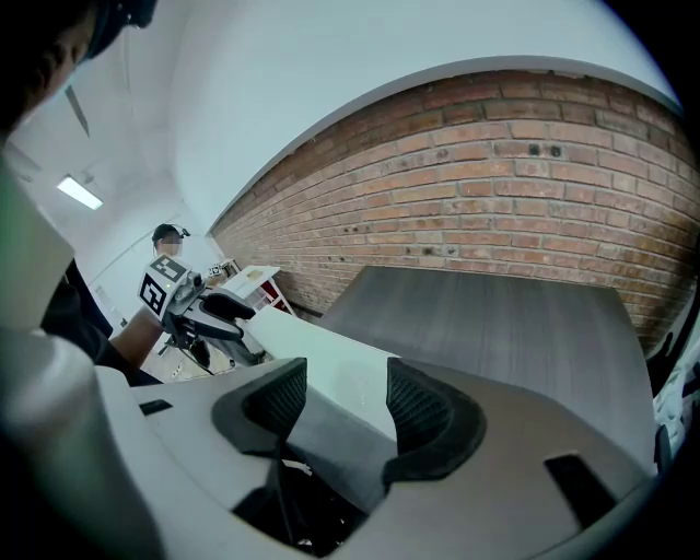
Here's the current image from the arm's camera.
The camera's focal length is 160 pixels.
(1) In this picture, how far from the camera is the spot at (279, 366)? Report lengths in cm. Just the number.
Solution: 7.4
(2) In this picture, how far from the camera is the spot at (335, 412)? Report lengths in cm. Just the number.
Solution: 36.1
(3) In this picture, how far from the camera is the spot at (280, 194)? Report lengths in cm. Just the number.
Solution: 95.9
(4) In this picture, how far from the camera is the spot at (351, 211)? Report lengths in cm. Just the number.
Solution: 76.1
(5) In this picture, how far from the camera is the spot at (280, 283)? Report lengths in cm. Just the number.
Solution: 192.5
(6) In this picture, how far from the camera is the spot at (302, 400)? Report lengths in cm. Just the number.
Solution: 8.3
